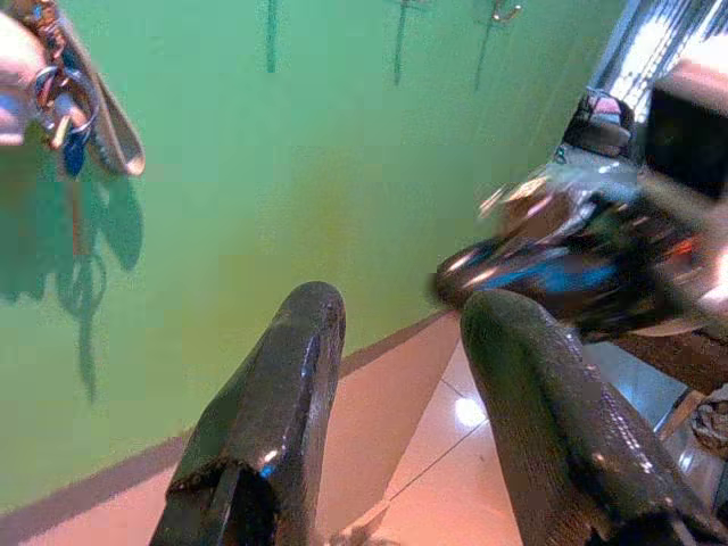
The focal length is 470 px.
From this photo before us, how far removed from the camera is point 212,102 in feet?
0.654

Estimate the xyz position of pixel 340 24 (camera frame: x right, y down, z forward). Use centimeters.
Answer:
(-1.2, -12.5, 23.1)

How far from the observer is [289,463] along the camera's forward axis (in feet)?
0.194

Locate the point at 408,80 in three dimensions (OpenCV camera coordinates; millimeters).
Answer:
(28, -123, 293)

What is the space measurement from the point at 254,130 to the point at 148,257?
3.09 inches

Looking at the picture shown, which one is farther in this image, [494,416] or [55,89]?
[55,89]

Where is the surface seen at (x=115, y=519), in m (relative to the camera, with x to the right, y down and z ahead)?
(-0.164, 0.161, 0.304)

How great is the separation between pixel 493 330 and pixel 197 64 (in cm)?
16.4

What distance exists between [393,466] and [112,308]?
748 millimetres

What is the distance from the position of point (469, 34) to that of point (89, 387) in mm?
316

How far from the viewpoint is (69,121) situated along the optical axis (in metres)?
0.145

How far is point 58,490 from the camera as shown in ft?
0.809

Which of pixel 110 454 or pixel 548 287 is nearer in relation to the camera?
pixel 548 287

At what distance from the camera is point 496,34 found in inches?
13.44

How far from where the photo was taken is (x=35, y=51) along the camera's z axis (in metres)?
0.134

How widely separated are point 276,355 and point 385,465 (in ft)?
2.685

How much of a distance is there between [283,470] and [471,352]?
0.176ft

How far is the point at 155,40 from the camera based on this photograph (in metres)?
0.167

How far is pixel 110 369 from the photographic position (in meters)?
0.231

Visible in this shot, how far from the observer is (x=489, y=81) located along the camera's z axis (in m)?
0.365

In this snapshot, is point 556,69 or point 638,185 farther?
point 556,69

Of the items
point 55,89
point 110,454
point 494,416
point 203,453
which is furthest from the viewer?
point 110,454

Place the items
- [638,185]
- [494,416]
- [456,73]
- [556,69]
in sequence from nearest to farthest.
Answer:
[494,416], [638,185], [456,73], [556,69]
